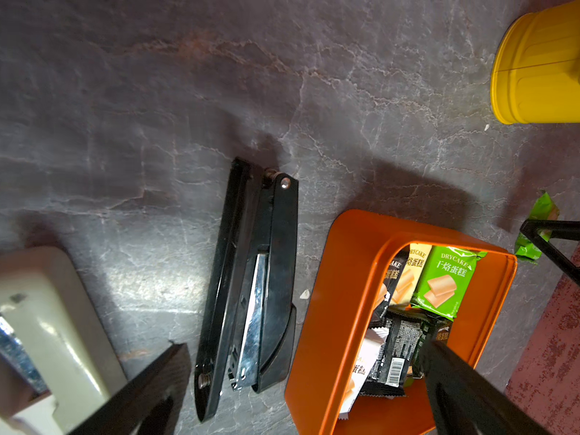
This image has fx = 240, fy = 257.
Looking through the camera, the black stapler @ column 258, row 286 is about 15.1 cm away.
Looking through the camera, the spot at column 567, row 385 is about 47.0 cm away.
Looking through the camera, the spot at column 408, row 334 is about 22.3 cm away.
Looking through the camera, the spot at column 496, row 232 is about 30.3 cm away.
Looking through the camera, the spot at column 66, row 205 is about 12.4 cm away.
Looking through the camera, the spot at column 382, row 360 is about 22.0 cm away.
